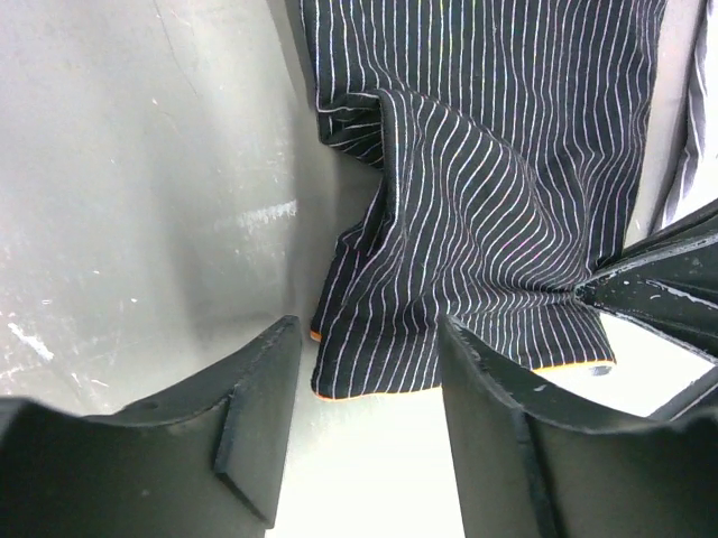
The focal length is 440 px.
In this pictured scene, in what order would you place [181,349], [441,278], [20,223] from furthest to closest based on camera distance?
[441,278]
[181,349]
[20,223]

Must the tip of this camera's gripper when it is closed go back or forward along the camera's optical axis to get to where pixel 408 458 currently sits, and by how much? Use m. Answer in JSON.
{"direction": "forward", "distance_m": 0.040}

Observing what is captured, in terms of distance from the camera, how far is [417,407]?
0.188 m

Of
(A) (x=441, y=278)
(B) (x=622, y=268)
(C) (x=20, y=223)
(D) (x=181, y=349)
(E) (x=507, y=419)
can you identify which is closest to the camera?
(E) (x=507, y=419)

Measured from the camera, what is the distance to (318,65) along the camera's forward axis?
0.470 ft

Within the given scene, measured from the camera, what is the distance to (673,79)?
0.239m

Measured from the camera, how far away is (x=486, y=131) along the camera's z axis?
0.169 metres

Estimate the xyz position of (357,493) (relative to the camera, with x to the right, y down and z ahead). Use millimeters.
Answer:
(-3, 93, 180)

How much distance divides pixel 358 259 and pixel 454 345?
0.050 metres

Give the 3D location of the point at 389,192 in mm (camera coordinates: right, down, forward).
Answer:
(8, -25, 144)

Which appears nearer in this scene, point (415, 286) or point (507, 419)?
point (507, 419)

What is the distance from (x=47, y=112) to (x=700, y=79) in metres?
0.307

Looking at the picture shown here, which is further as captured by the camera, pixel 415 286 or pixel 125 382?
pixel 415 286

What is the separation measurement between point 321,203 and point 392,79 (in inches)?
1.98

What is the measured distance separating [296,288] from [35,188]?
0.082 m

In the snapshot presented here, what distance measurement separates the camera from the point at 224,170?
141 millimetres

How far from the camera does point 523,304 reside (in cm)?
18.5

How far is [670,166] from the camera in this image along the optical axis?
0.810 feet

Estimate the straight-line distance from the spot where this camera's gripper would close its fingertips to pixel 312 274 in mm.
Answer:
28

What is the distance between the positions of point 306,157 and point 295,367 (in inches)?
2.80

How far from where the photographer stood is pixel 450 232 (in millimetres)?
162

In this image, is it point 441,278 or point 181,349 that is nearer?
point 181,349

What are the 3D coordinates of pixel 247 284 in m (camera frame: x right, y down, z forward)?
(-0.040, 0.005, 0.149)

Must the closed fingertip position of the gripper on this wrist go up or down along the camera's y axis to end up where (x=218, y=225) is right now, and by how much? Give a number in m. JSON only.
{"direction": "up", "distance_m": 0.033}

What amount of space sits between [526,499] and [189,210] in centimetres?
12.0

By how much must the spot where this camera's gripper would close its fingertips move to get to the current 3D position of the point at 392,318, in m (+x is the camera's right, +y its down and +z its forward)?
(0.009, -0.002, 0.007)

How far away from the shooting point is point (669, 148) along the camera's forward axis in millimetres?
245
